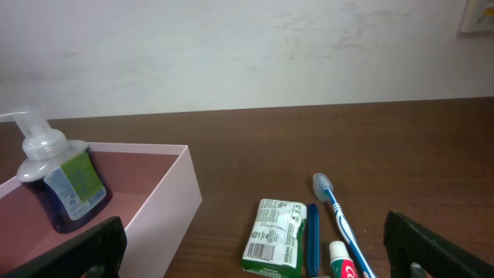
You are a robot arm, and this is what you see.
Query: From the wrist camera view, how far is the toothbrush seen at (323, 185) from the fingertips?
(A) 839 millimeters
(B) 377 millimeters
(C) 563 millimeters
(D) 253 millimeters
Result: D
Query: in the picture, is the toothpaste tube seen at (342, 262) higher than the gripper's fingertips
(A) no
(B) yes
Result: A
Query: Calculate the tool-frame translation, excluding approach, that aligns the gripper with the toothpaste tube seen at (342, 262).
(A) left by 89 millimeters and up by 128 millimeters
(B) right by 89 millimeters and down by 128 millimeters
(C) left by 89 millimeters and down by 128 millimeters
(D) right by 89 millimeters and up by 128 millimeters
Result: B
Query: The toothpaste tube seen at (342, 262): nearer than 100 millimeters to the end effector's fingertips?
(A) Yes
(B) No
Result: B
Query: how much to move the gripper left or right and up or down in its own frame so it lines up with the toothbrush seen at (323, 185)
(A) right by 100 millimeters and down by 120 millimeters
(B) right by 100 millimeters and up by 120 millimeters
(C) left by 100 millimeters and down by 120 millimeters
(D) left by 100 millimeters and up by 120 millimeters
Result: A
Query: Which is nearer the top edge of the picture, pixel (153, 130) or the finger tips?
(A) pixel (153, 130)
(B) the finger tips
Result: A
